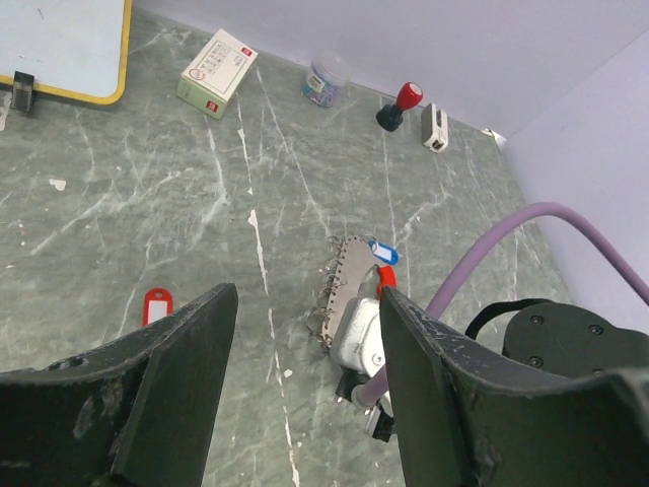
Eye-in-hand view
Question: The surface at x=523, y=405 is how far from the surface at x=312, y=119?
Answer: 55.6 centimetres

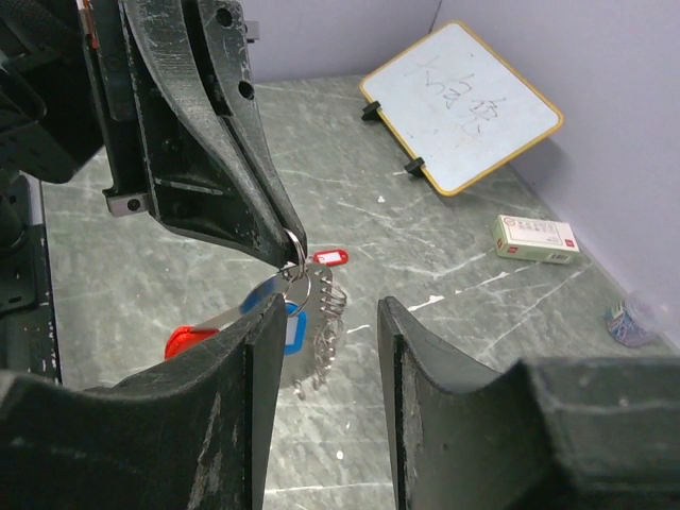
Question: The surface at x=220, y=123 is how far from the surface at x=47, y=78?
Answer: 14.0 centimetres

